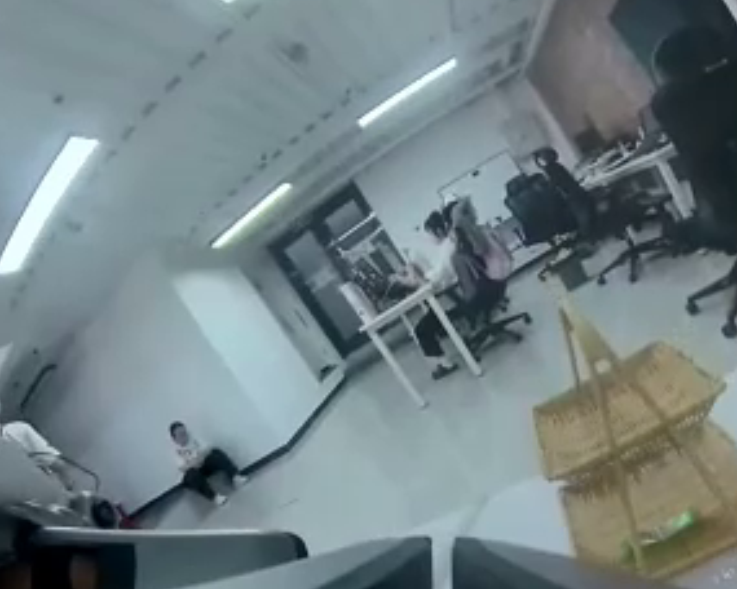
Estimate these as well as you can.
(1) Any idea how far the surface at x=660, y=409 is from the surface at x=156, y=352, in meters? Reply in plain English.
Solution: Measured point to point, the surface at x=660, y=409 and the surface at x=156, y=352 are 5.05 m apart.
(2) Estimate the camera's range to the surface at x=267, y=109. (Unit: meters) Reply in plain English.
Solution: Relative to the camera, the surface at x=267, y=109 sits at a depth of 3.55 m.
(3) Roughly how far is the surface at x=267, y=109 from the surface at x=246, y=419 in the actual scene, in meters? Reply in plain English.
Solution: The vector from the surface at x=267, y=109 to the surface at x=246, y=419 has a length of 3.21 m.
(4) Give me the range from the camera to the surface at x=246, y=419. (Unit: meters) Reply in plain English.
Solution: The estimated depth of the surface at x=246, y=419 from the camera is 4.27 m.
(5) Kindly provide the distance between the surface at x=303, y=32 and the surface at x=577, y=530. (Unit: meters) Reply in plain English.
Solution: The straight-line distance between the surface at x=303, y=32 and the surface at x=577, y=530 is 3.42 m.
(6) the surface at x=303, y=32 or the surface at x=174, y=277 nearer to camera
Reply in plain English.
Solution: Measured from the camera, the closer of the surface at x=303, y=32 and the surface at x=174, y=277 is the surface at x=303, y=32.
